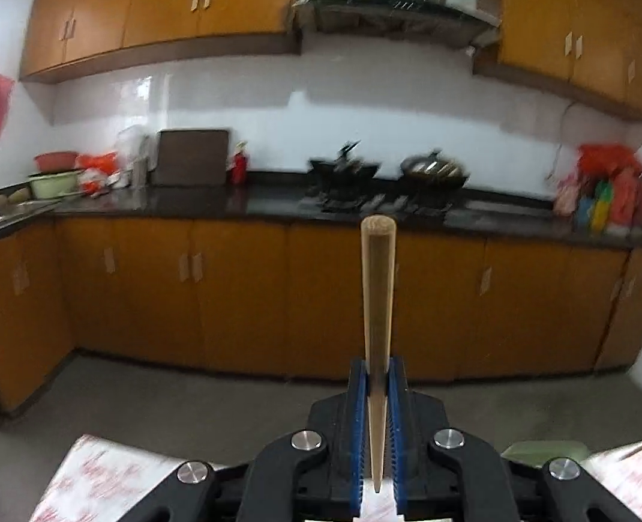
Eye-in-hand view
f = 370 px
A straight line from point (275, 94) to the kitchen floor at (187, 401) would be 1.49 metres long.
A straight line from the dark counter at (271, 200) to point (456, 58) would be 1.20 metres long.
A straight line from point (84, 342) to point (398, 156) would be 1.86 metres long.
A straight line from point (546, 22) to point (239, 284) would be 1.79 metres long.
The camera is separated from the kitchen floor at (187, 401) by 1.41 metres.
